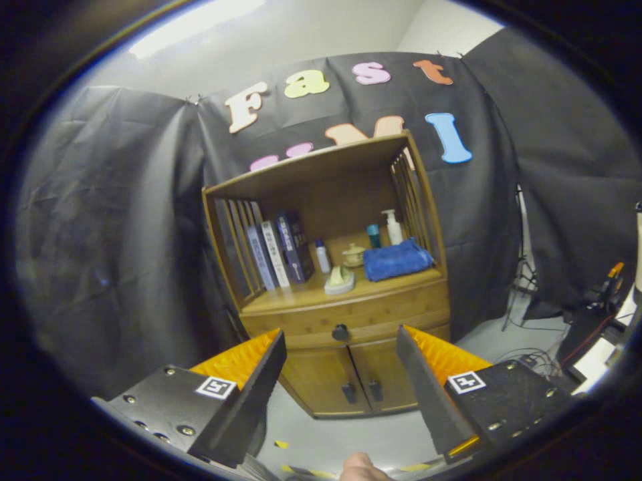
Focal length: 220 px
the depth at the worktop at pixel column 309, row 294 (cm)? Approx. 59.8cm.
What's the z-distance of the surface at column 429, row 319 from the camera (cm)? Approx. 44.2cm.
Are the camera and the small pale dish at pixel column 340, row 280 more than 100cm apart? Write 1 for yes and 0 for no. 0
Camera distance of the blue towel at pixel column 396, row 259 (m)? Approx. 0.543m.
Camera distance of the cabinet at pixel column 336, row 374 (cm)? Approx. 51.6cm.
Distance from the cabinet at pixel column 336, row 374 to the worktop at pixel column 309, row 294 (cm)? Approx. 28.7cm.
